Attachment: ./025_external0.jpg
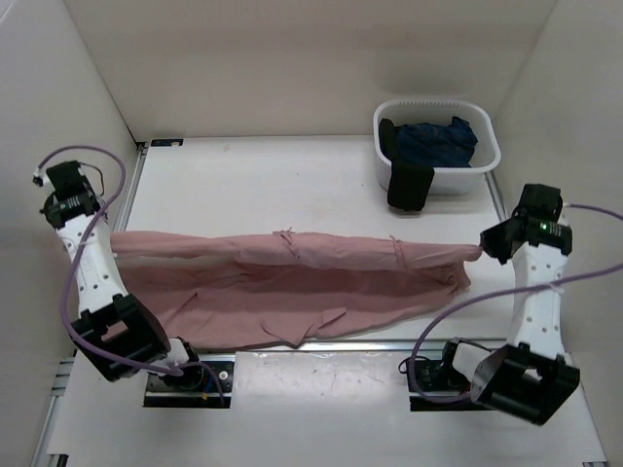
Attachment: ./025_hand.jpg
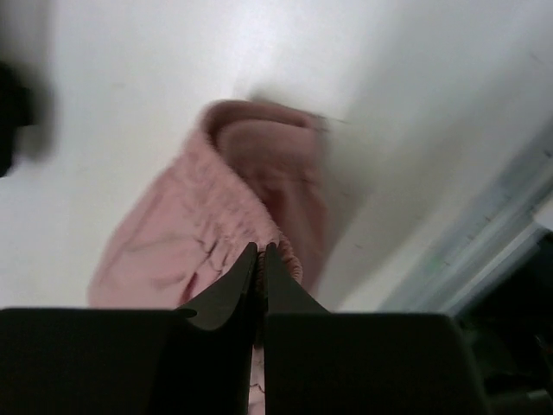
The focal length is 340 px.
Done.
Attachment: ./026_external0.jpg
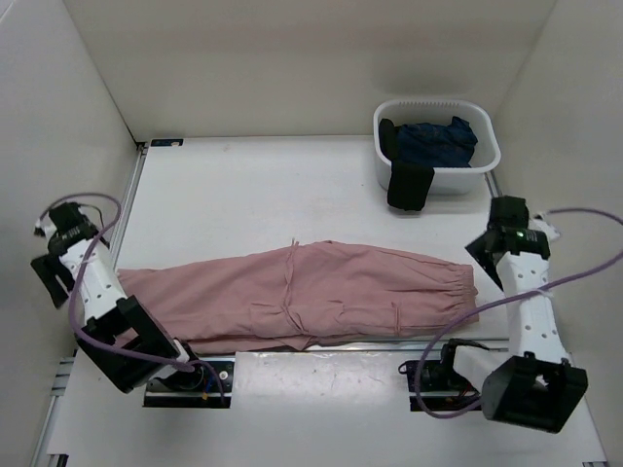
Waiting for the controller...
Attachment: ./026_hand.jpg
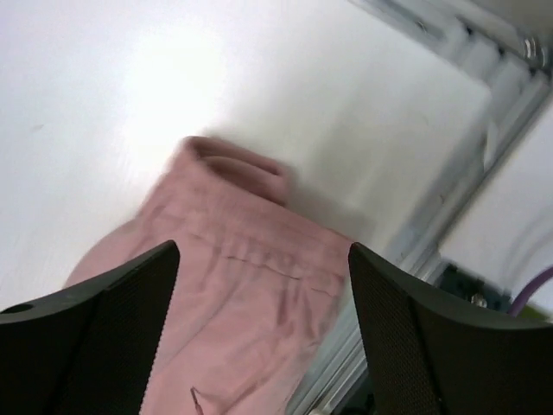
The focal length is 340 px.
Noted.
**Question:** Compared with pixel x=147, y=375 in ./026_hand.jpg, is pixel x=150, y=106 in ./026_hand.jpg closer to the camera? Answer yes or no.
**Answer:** no

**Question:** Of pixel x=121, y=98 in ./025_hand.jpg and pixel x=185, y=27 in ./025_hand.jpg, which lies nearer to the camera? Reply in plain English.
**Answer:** Between pixel x=121, y=98 in ./025_hand.jpg and pixel x=185, y=27 in ./025_hand.jpg, the one that comes first in depth is pixel x=185, y=27 in ./025_hand.jpg.

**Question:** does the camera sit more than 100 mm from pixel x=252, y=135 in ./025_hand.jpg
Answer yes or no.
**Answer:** yes

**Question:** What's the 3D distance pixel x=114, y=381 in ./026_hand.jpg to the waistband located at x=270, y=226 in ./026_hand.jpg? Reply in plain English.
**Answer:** Pixel x=114, y=381 in ./026_hand.jpg and the waistband located at x=270, y=226 in ./026_hand.jpg are 158 mm apart.

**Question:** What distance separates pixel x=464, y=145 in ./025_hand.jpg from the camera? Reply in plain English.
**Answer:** The distance from the camera to pixel x=464, y=145 in ./025_hand.jpg comes out to 234 mm.

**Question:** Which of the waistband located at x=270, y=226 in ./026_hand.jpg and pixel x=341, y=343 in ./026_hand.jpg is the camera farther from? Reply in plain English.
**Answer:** Of the waistband located at x=270, y=226 in ./026_hand.jpg and pixel x=341, y=343 in ./026_hand.jpg, the more distant from the viewpoint is pixel x=341, y=343 in ./026_hand.jpg.

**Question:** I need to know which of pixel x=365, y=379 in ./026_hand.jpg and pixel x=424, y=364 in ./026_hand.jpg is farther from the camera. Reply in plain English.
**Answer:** Given pixel x=365, y=379 in ./026_hand.jpg and pixel x=424, y=364 in ./026_hand.jpg, the farther one from the lens is pixel x=365, y=379 in ./026_hand.jpg.

